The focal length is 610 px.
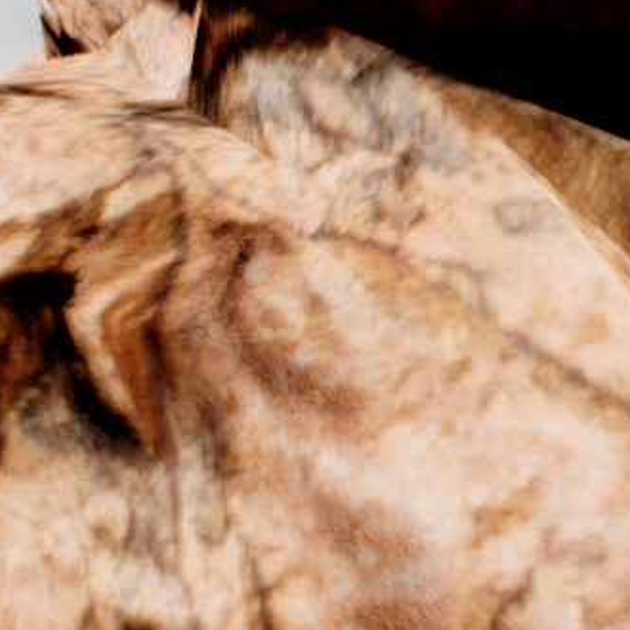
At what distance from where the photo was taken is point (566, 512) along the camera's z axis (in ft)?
9.51

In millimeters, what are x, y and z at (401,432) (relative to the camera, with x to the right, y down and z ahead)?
(457, 608, 3247)

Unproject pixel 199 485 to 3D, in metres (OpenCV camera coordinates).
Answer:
(-0.71, 1.04, 3.84)

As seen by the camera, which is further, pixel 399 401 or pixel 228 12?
pixel 228 12

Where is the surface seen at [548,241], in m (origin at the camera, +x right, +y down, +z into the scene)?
(1.31, -0.42, 3.41)

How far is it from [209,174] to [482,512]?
2973 mm

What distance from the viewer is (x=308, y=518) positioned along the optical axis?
3.51 metres

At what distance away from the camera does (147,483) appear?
403 cm

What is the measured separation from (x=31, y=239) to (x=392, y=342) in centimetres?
255

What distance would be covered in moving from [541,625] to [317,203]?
9.00 feet

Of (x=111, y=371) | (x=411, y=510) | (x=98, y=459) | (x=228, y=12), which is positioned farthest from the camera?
(x=228, y=12)

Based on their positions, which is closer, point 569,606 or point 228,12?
point 569,606

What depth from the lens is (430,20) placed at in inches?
178

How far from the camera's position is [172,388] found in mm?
3750

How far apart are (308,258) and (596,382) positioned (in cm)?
183

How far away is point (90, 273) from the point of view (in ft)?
12.8

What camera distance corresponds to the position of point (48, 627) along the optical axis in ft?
14.6

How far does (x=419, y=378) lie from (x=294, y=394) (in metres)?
0.73

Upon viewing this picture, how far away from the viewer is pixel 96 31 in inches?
611

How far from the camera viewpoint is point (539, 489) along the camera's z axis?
295 cm

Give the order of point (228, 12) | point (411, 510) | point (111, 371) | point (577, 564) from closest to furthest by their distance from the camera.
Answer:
point (577, 564) → point (411, 510) → point (111, 371) → point (228, 12)

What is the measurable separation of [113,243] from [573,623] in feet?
11.1

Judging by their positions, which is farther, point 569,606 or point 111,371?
point 111,371
